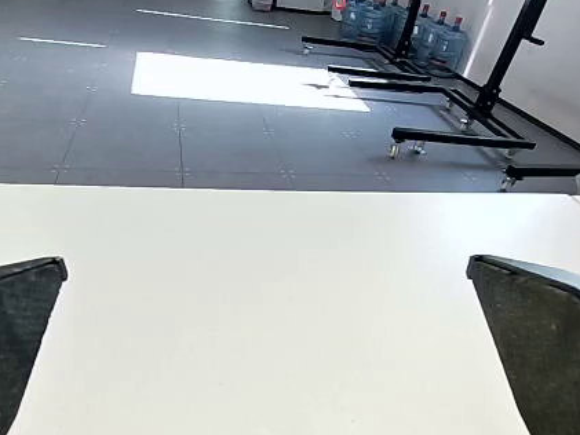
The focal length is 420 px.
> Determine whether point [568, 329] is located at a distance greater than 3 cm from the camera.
yes
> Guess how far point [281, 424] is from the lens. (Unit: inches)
Looks like 8.2 in.
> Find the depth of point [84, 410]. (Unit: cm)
It's roughly 19.5 cm from the lens.
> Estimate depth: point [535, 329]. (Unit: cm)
Roughly 7.7 cm from the viewpoint.
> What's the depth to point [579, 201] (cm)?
It's 49.8 cm away.
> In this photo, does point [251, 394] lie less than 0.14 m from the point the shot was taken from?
no
